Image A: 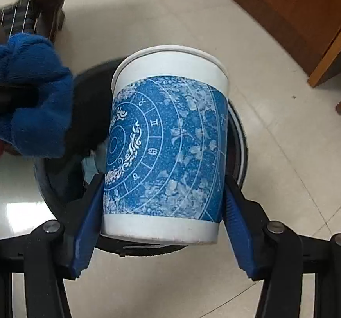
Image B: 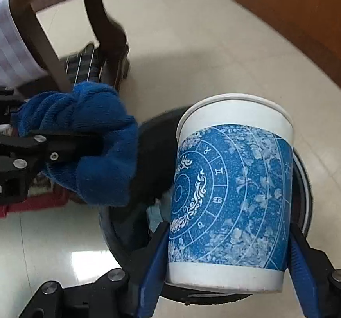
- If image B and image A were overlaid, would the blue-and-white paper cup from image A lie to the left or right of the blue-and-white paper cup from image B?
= left
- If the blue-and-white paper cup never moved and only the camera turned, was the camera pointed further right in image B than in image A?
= no
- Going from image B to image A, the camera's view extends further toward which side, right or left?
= right
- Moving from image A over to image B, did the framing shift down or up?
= up
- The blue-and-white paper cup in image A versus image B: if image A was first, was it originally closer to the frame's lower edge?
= no
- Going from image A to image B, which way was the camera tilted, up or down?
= up
